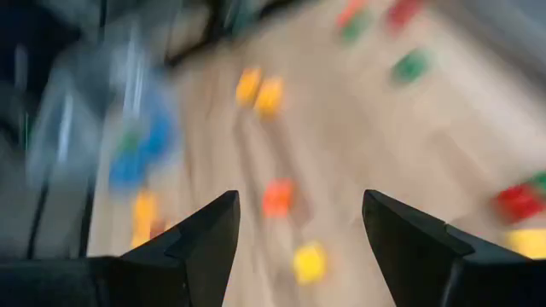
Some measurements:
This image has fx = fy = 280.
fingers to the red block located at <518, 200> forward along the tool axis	15.3 cm.
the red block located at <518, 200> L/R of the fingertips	Right.
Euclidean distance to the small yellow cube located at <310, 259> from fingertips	24.0 cm.
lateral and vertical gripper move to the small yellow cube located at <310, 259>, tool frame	2.7 cm to the right and 17.4 cm down.
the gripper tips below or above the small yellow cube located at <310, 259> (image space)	Above.
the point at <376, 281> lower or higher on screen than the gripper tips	Lower.
